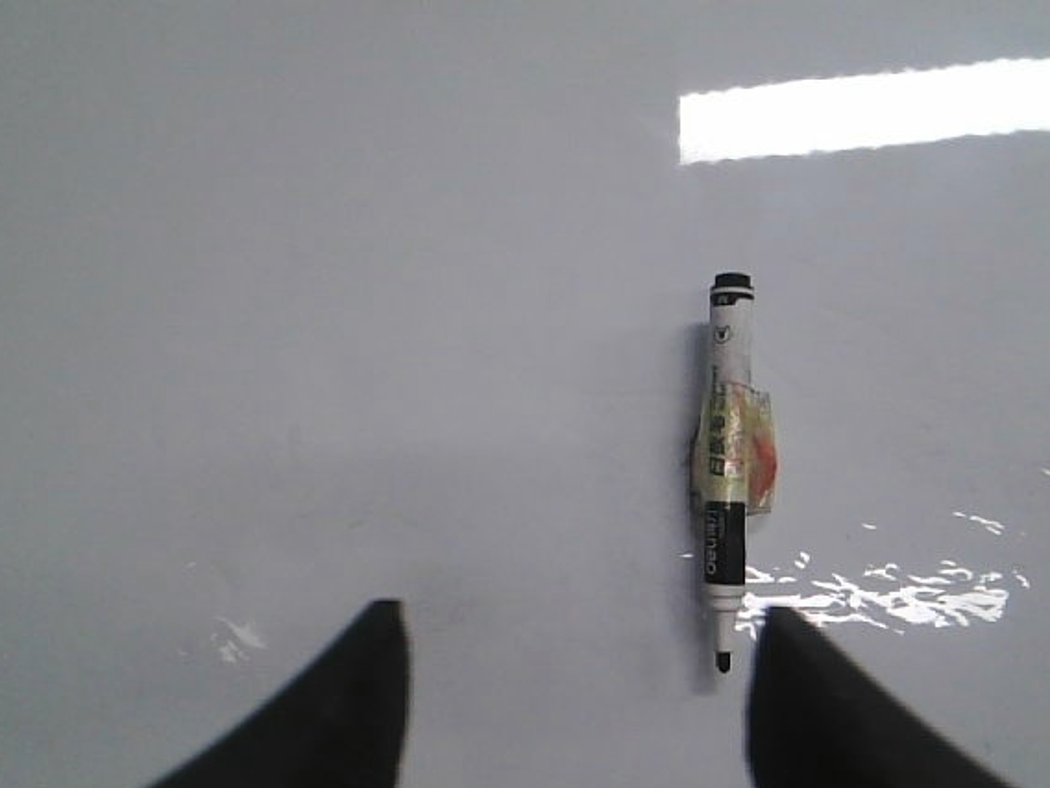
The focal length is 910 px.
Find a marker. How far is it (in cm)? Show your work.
Position in the image: (731, 324)
Endpoints: (718, 668), (729, 272)
Apparent span = √((729 - 718)² + (668 - 272)²) = 396 px
Real span ≈ 13.5 cm
Distance = focal length × real span / apparent span = 910 × 13.5 / 396 = 31.0 cm
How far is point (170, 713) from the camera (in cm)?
32.9
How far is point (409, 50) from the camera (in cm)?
36.2
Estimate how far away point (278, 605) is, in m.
0.334
